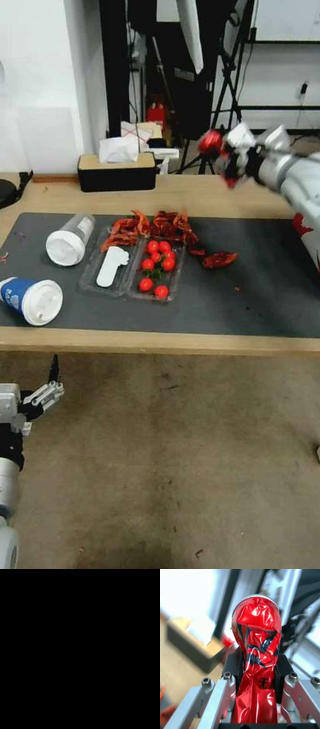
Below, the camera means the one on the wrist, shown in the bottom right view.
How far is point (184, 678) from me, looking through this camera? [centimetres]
46.9 centimetres
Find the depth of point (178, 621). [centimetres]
55.4 centimetres
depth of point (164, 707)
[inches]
14.5 inches
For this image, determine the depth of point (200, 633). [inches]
19.5 inches
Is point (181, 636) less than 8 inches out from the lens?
No
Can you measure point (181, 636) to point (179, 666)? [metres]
0.100 metres
